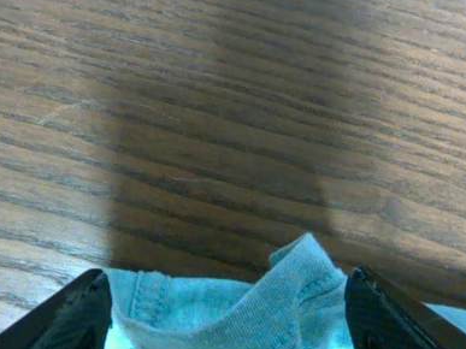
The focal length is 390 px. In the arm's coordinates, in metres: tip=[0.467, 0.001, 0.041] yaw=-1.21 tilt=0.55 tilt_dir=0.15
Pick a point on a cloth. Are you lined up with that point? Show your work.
Cloth: pixel (190, 321)
Spot straight below the gripper: (209, 252)
Gap right in the image ~ -0.006 m
Gap up in the image ~ -0.022 m
Image right, in the arm's axes = (cos(yaw), sin(yaw)) = (cos(-1.21), sin(-1.21)) = (0.353, -0.936)
Image up, in the arm's axes = (-sin(yaw), cos(yaw)) = (0.936, 0.353)
Move = gap right * image right + gap up * image up = -0.006 * (0.353, -0.936) + (-0.022) * (0.936, 0.353) = (-0.023, -0.002) m
Target = tip + move = (0.467, 0.001) + (-0.023, -0.002) = (0.444, -0.001) m
Distance to move = sqrt((-0.023)**2 + (-0.002)**2) = 0.023 m
Lined up (within 0.02 m)? 0.023 >= 0.02, so no
